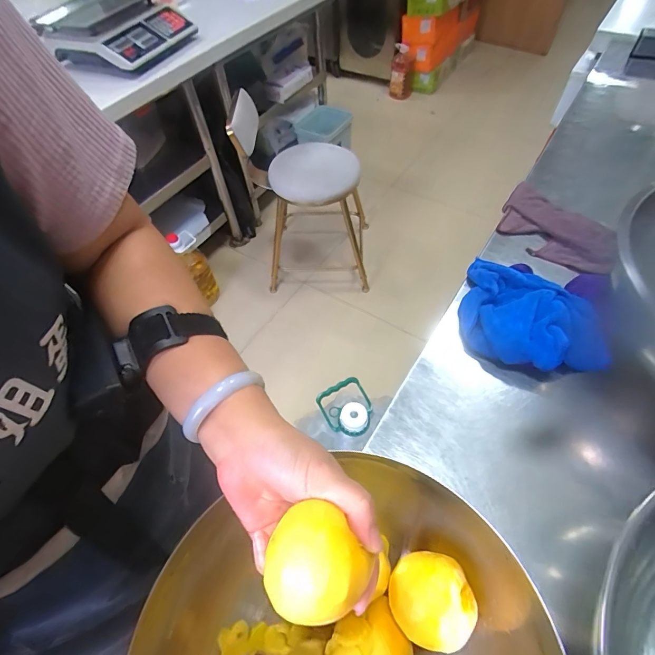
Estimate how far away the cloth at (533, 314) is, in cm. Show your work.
Edges: (457, 309), (605, 338)
Actual size ≈ 20.1 cm
Size in the image = √((605 − 457)² + (338 − 309)²) = 151 px
Focal length ≈ 380 px
Distance from the camera = focal length × actual size / size in the image = 380 × 20.1 / 151 = 50.6 cm
